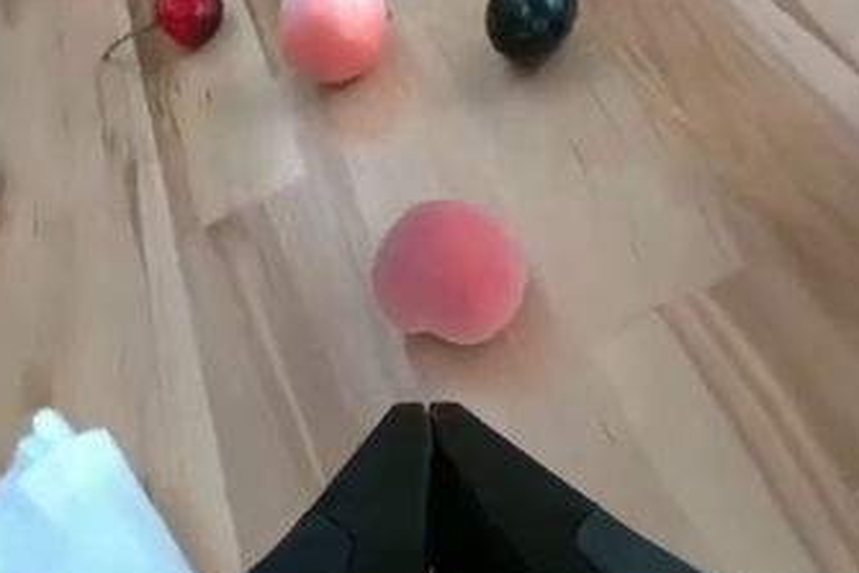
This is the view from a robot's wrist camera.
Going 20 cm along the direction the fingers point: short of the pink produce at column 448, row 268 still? Nope
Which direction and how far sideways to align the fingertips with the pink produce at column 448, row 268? Right by 0.9 cm
